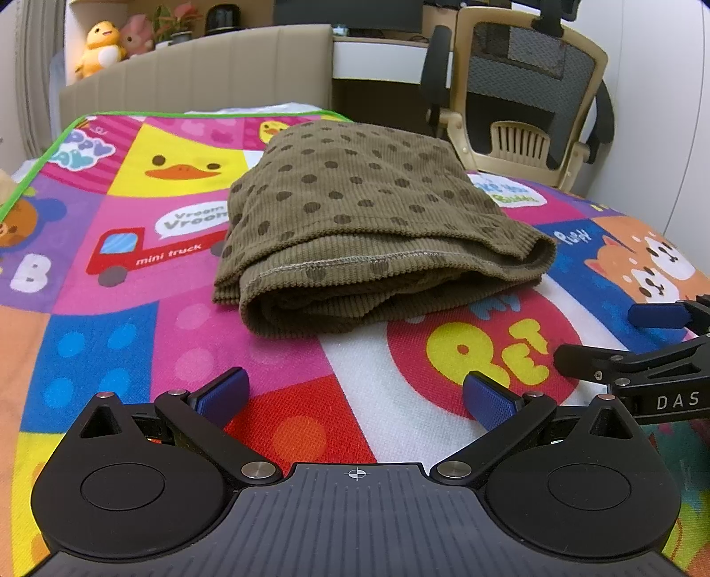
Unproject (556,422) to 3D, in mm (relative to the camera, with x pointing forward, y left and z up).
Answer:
(79, -58, -38)

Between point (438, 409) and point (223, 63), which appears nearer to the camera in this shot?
point (438, 409)

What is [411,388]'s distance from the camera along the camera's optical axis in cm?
15.5

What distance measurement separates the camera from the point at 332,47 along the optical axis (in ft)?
3.150

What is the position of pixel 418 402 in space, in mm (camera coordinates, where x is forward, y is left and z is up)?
(149, -29, -52)

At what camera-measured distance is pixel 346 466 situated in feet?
0.205

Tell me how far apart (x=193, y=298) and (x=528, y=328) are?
8.64 inches

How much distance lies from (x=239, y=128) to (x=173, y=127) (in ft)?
0.455

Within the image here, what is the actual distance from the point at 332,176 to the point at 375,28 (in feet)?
4.741

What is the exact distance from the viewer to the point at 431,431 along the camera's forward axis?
0.137 metres

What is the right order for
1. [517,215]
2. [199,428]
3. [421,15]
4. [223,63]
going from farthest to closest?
[421,15] → [223,63] → [517,215] → [199,428]

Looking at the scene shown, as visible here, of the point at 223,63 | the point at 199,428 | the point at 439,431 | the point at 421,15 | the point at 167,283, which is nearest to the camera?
the point at 199,428

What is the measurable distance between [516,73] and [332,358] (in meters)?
0.927

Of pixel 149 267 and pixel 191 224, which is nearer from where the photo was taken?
pixel 149 267

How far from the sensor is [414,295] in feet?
0.645

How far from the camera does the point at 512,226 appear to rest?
8.70 inches

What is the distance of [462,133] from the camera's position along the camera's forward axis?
81.6cm

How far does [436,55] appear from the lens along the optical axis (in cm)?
68.4

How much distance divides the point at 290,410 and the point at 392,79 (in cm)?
122.8

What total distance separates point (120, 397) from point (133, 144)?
0.412m

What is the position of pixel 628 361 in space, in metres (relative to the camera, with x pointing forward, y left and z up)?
(0.110, -0.122, -0.031)

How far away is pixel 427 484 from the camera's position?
5.6 cm

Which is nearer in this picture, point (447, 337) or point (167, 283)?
point (447, 337)
